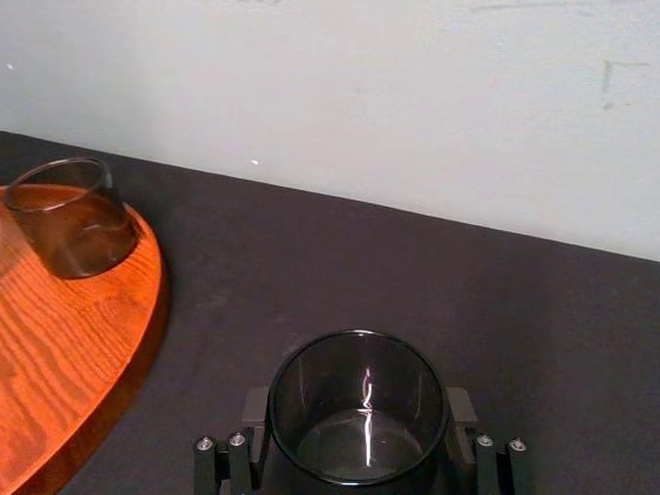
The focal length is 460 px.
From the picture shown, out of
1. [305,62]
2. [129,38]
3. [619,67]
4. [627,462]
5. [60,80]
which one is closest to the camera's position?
[627,462]

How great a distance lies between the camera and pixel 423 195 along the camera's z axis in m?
0.356

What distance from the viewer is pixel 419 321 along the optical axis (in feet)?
0.883

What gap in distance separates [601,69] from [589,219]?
0.099m

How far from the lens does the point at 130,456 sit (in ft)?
0.716

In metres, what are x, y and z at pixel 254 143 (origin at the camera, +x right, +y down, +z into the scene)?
(-0.065, -0.089, 0.404)

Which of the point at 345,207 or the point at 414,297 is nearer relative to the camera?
the point at 414,297

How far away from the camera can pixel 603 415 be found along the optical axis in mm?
213

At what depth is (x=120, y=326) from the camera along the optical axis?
0.280 metres

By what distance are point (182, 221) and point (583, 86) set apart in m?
0.296

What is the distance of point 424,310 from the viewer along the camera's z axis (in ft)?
0.904

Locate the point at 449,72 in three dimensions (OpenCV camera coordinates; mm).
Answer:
(76, -112, 295)

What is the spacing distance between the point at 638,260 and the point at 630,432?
0.433ft

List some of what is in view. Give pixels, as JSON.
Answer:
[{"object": "glass", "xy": [356, 408]}]

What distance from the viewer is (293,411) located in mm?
186

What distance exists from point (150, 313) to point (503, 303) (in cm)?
20.9

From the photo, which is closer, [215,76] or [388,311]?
[388,311]

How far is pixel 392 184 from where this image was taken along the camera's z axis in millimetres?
364
